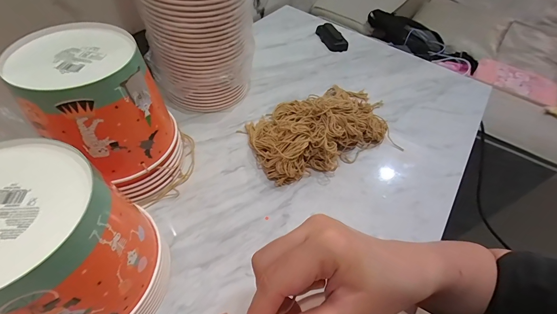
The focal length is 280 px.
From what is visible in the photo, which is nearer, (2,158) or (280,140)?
(2,158)

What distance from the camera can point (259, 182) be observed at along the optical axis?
44.5 cm

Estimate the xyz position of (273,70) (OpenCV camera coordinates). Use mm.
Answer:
(-12, -200, 643)

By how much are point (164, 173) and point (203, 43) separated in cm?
20.8

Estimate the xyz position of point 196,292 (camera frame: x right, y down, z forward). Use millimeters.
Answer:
(-100, 165, 339)

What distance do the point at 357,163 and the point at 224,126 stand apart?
0.250 meters

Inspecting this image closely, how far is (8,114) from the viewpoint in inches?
13.59

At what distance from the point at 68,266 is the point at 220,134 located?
0.332m

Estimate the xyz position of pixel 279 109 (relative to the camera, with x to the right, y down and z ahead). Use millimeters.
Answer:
(3, -88, 512)

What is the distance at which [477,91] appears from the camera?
63.9 cm

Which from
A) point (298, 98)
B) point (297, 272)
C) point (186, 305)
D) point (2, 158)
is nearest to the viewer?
point (297, 272)

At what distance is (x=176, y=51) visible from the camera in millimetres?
442

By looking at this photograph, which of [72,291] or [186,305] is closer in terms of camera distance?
[72,291]

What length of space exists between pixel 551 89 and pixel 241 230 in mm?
1081

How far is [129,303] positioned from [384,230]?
1.121 feet

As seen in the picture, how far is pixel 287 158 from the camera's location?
41.6 centimetres

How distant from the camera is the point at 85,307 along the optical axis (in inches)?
8.88

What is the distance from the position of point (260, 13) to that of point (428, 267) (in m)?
0.767

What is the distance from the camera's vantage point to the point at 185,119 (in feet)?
1.684

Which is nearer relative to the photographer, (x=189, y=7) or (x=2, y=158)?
(x=2, y=158)

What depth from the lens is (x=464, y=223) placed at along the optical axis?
84.7 cm

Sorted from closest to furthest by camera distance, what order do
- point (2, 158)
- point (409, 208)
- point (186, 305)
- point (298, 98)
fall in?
1. point (2, 158)
2. point (186, 305)
3. point (409, 208)
4. point (298, 98)

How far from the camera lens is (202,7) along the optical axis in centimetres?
39.0
